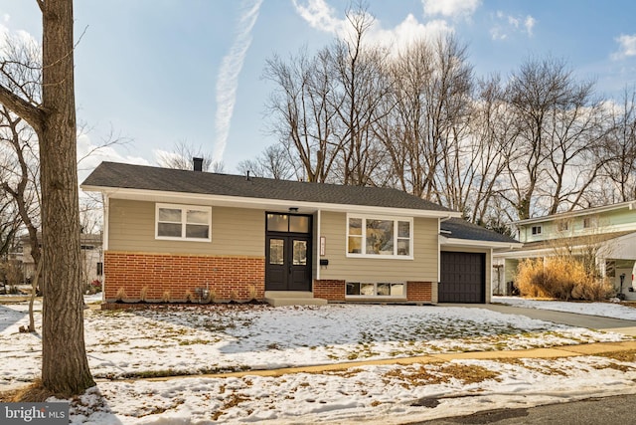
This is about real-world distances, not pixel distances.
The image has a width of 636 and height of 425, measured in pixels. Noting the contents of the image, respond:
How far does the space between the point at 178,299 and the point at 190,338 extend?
5538 millimetres

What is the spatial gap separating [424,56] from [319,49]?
6.66m

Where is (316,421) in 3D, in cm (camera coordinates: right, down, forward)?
(-2, 217, 489)

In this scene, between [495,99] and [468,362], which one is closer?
[468,362]

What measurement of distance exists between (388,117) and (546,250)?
40.3ft

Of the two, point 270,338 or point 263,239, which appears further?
point 263,239

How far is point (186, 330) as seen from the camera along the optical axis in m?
9.51

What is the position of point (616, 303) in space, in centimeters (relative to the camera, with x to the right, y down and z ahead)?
(1199, 363, 1894)

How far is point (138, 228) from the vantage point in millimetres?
13789

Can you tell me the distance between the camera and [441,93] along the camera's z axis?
95.9ft

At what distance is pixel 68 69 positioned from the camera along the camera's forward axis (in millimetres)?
5422

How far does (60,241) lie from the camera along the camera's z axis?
5.18 m

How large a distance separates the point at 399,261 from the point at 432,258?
1353 mm

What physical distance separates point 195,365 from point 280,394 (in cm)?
175

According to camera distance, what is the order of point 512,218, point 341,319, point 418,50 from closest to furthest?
point 341,319 < point 418,50 < point 512,218

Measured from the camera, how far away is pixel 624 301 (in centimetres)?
2089

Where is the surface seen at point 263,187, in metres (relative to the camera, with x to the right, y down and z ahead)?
(-1.87, -0.86, 16.25)

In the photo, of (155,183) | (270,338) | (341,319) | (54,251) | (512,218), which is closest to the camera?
(54,251)

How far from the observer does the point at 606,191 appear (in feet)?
109

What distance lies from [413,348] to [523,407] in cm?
314

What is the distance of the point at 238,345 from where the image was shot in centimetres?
819

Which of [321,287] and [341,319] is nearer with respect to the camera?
[341,319]

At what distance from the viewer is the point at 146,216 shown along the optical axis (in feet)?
45.8
